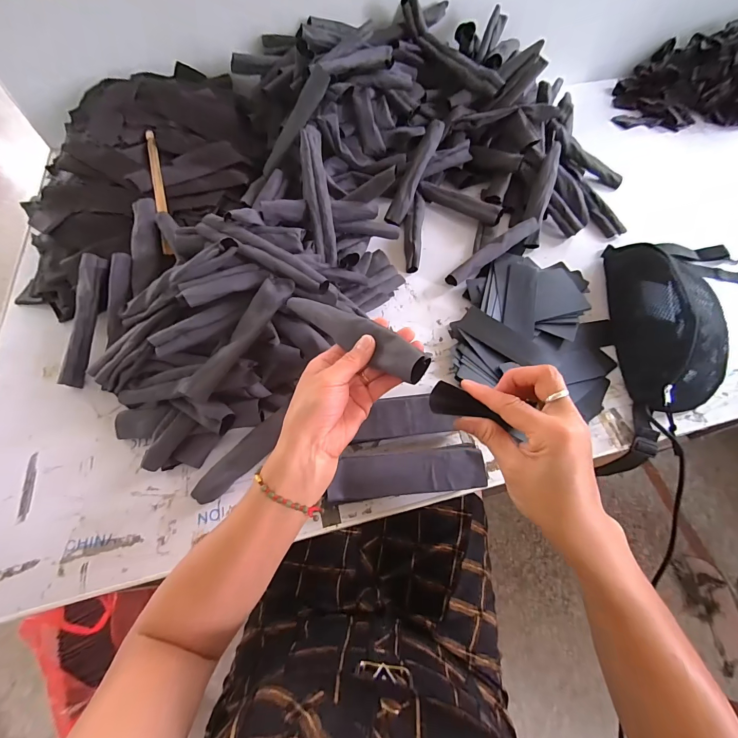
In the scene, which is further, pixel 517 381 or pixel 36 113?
pixel 36 113

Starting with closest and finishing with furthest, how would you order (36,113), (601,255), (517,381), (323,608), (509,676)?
(517,381), (323,608), (601,255), (36,113), (509,676)

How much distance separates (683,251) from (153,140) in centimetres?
93.9

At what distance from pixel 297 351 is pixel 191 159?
428mm

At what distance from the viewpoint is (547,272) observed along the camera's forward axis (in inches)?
22.42

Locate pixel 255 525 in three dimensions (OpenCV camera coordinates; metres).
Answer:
(-0.097, 0.134, 0.302)

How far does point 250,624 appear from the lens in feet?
1.674

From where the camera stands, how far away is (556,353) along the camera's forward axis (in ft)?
1.674

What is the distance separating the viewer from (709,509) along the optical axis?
1.141 meters

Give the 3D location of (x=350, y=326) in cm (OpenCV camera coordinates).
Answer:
(-1.8, -4.4, 35.4)

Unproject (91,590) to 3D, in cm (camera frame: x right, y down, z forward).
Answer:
(-29.6, 23.6, 37.6)

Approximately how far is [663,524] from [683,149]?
1.020 m

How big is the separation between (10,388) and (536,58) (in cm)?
100.5

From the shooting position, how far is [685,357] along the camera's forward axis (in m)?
0.457

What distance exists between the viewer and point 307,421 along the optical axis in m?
0.305

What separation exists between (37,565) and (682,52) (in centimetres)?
153.8

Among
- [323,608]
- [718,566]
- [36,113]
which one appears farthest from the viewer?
[718,566]

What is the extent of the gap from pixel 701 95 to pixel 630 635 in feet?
3.746

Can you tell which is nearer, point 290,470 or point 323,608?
point 290,470

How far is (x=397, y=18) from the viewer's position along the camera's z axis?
27.32 inches

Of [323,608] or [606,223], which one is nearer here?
[323,608]

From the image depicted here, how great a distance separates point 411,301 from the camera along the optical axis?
0.568 meters

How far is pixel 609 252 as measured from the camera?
60.1cm
